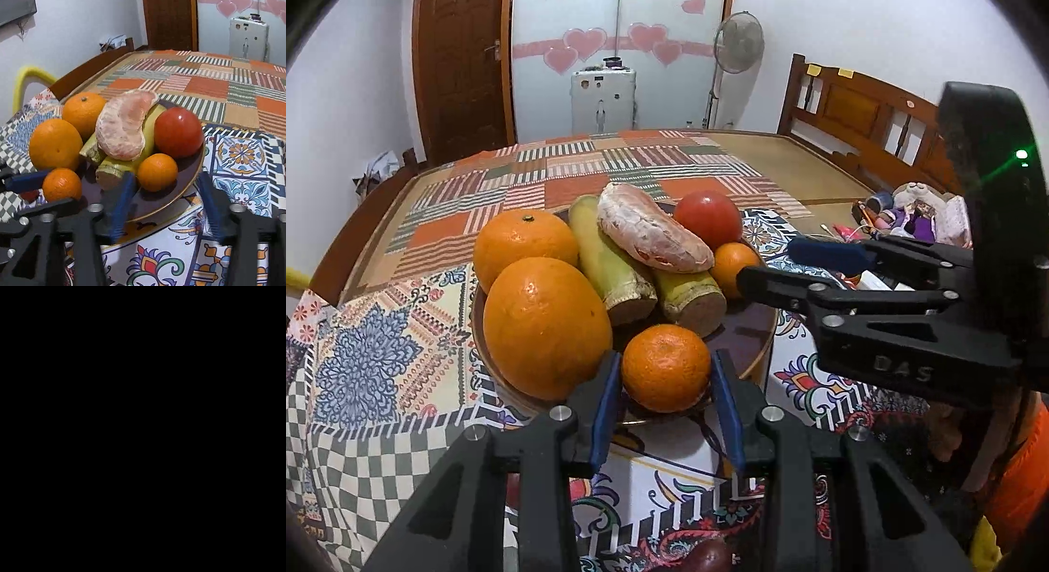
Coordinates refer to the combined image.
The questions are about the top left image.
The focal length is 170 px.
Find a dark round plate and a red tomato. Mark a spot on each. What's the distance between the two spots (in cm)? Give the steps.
Dark round plate: pixel (170, 194), depth ~ 13.2 cm
Red tomato: pixel (178, 135), depth ~ 14.8 cm
Gap in the image plane ~ 4.9 cm
Depth gap = 14.8 - 13.2 = 1.6 cm
Total distance = sqrt(gap in the image plane**2 + depth gap**2) = sqrt(4.9**2 + 1.6**2) = 5.2 cm
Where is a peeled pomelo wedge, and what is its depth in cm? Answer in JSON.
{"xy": [124, 128], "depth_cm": 14.4}
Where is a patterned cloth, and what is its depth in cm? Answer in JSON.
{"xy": [243, 164], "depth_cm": 17.4}
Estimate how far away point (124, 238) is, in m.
0.126
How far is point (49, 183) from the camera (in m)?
0.110
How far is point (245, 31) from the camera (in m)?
1.197
